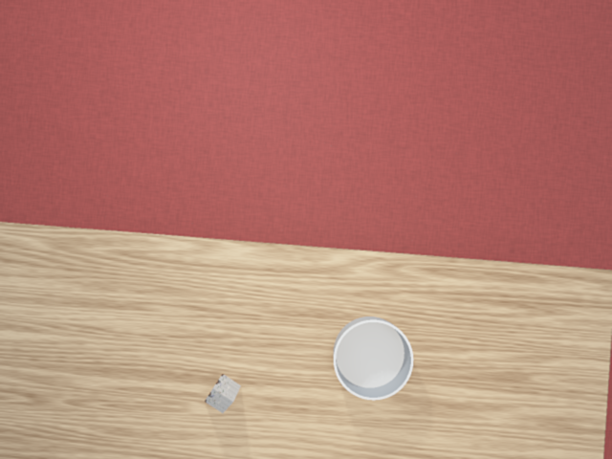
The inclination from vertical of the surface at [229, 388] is 0°.
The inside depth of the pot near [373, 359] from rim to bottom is 6 centimeters.
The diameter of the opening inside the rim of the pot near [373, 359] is 14 centimeters.
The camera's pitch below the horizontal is 89°.
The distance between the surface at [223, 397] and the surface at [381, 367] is 30 centimeters.
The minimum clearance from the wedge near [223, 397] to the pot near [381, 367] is 18 centimeters.
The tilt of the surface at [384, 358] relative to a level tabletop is 0°.
